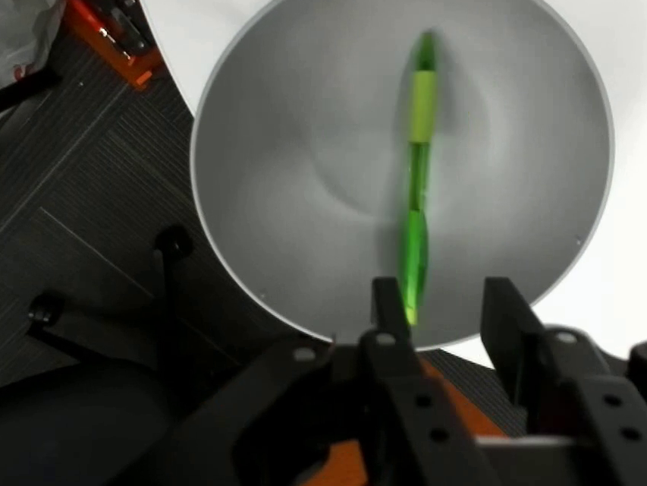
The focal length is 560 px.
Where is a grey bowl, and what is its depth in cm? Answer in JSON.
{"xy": [296, 153], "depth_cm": 28.2}
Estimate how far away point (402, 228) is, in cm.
30.8
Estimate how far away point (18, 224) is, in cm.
124.7
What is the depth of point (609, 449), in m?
0.084
